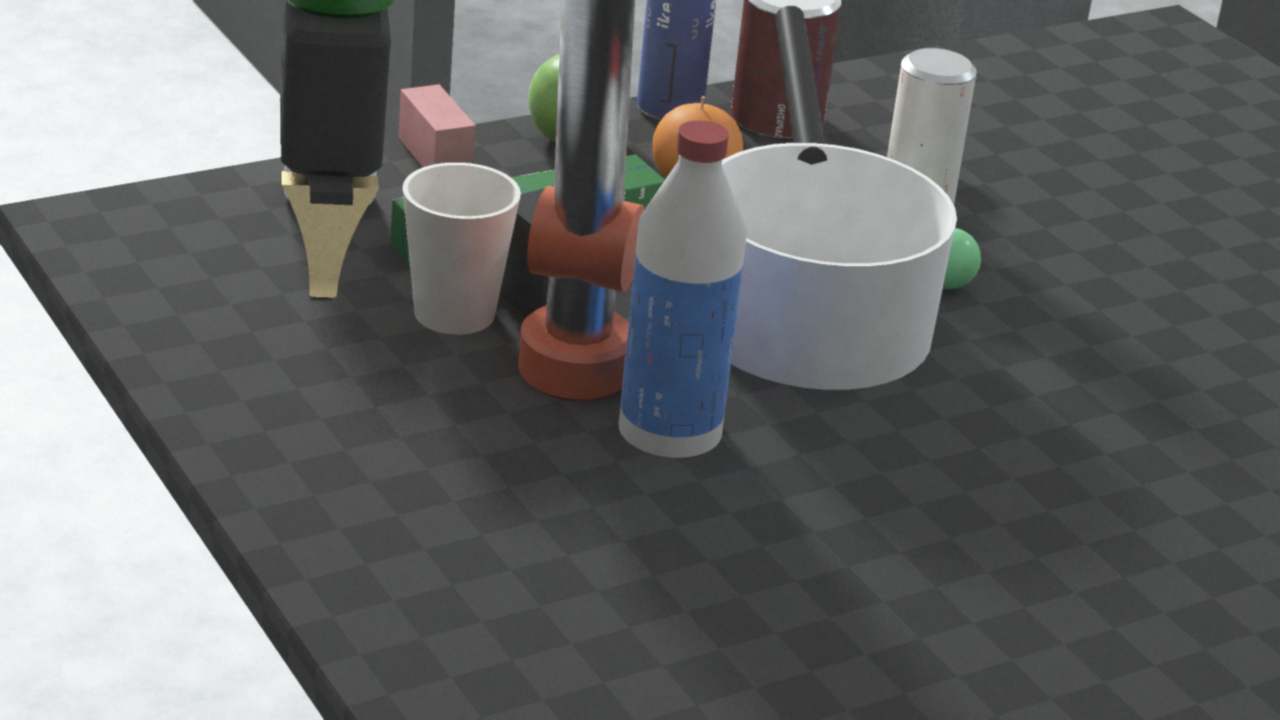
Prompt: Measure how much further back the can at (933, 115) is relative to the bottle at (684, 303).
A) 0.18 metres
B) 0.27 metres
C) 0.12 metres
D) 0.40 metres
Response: B

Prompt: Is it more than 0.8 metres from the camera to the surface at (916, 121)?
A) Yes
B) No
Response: A

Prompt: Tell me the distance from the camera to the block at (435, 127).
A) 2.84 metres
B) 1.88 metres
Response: B

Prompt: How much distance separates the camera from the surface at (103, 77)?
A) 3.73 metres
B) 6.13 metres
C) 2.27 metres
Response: A

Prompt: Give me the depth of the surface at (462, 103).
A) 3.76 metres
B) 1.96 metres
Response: A

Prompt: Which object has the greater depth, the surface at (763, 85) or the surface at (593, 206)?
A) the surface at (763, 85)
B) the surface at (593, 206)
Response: A

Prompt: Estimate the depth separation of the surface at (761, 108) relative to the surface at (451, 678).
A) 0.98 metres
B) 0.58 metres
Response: B

